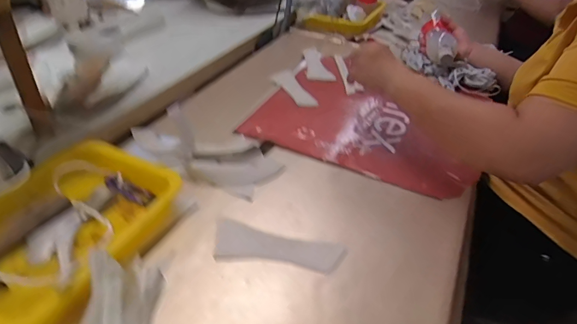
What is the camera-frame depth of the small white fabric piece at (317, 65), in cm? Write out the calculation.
Opposite edges: (314, 48), (314, 80)
Real span across the line of sight ≈ 7.4 cm
Span in the image = 80 - 48 = 32 px
Focal length ≈ 390 px
Depth = focal length * real span / span in the image = 390 * 7.4 / 32 = 90.2 cm
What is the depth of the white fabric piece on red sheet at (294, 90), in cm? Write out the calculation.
Opposite edges: (278, 72), (314, 107)
Real span across the line of sight ≈ 10.2 cm
Span in the image = sqrt((314 - 278)^2 + (107 - 72)^2) = 50 px
Depth = focal length * real span / span in the image = 390 * 10.2 / 50 = 79.6 cm
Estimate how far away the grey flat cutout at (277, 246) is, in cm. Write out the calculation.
Opposite edges: (215, 237), (346, 254)
Real span across the line of sight ≈ 16.1 cm
Span in the image = sqrt((346 - 215)^2 + (254 - 237)^2) = 132 px
Depth = focal length * real span / span in the image = 390 * 16.1 / 132 = 47.6 cm
